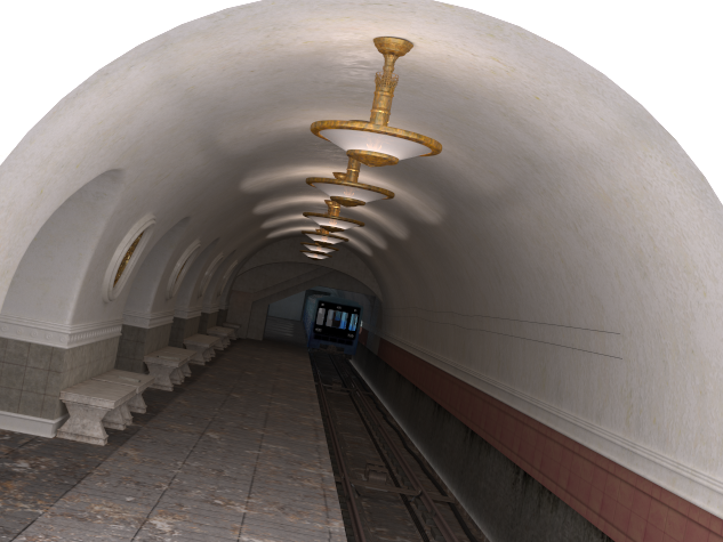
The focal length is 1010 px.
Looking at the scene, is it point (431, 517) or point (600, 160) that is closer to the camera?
point (600, 160)

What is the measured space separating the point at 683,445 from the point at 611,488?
1.65m

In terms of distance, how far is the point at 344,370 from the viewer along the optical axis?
4329 cm

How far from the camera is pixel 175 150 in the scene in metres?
10.3

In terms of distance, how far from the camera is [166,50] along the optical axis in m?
6.87

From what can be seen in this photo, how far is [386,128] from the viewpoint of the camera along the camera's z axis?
7.23 m

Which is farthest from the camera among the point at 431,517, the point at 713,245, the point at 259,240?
the point at 259,240

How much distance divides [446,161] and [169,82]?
4924 mm

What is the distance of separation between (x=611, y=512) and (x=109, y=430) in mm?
5725

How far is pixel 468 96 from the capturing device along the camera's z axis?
8.80 meters

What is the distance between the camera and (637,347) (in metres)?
9.33

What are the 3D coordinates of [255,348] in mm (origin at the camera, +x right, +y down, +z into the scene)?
(-3395, 2482, 32195)

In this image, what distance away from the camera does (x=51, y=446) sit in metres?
10.1

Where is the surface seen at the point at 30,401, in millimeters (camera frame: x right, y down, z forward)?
(-3555, 1398, 10606)

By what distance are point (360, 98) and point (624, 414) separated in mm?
3939

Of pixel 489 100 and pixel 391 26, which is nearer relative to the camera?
pixel 391 26

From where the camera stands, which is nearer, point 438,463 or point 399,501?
point 399,501

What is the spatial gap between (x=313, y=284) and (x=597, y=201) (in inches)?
1151

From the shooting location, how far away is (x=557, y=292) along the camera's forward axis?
11.7 m

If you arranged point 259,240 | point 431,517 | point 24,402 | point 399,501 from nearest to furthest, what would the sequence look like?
point 24,402 < point 431,517 < point 399,501 < point 259,240

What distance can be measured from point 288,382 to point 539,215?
1246 cm

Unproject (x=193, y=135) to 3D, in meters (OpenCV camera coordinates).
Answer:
(-1.69, -1.37, 10.13)

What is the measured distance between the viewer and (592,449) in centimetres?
1043
